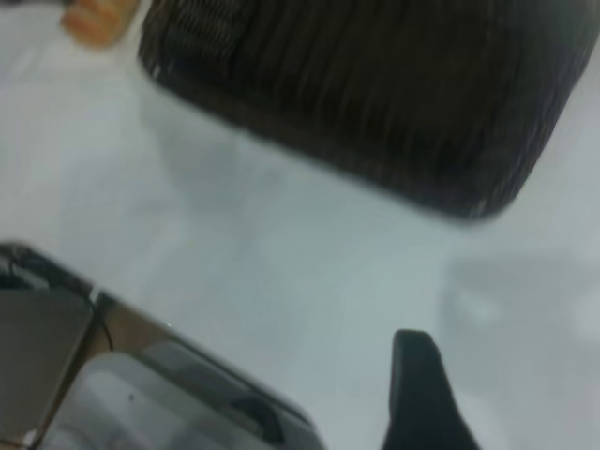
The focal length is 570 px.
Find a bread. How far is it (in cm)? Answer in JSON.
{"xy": [94, 19], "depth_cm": 55.3}
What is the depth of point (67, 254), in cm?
56.0
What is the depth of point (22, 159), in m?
0.582
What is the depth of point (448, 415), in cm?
9.1
